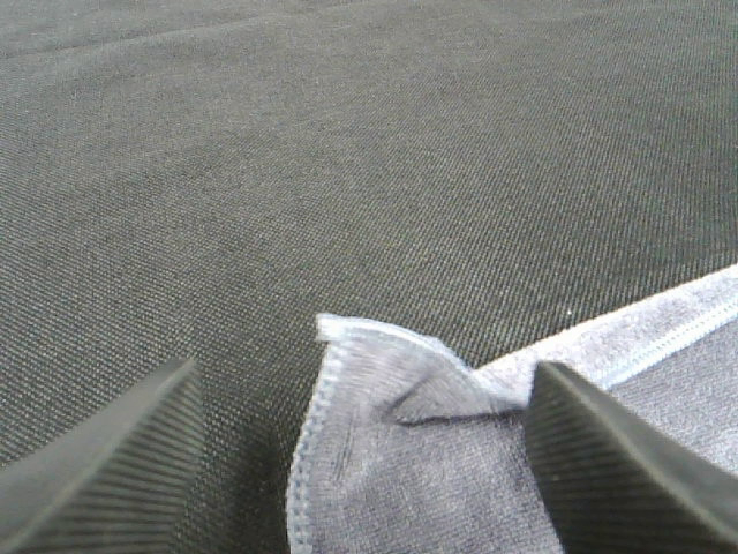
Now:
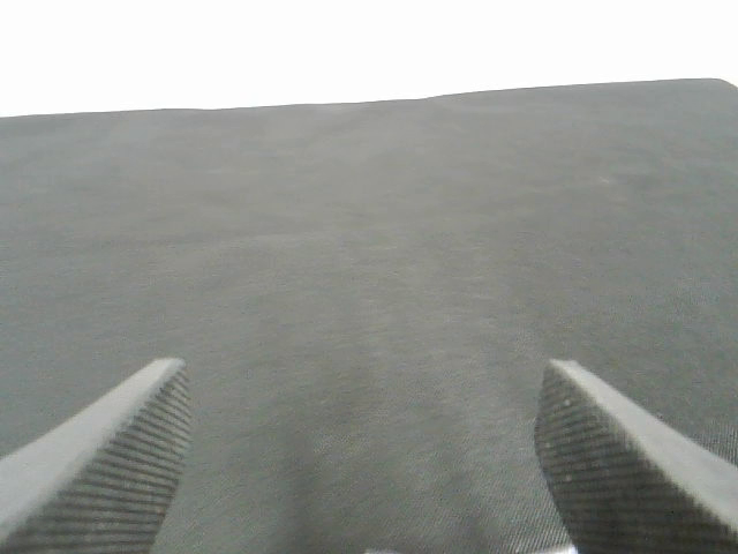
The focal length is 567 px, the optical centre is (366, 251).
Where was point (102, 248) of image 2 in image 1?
out of view
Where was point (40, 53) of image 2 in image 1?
out of view
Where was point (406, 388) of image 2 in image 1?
[371, 161]
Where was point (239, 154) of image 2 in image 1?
out of view
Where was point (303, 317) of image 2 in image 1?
[217, 104]
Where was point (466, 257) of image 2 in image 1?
[439, 24]
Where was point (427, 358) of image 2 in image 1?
[398, 126]
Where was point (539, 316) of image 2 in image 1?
[547, 68]
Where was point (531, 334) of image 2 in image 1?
[539, 86]
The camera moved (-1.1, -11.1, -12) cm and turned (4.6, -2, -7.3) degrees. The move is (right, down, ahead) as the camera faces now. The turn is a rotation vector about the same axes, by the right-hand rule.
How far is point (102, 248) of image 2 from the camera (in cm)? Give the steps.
In image 1: out of view, so can't triangulate
Depth by eye ≈ 47.9 cm
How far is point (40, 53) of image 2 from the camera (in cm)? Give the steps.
In image 1: out of view, so can't triangulate
Depth by eye ≈ 66.6 cm
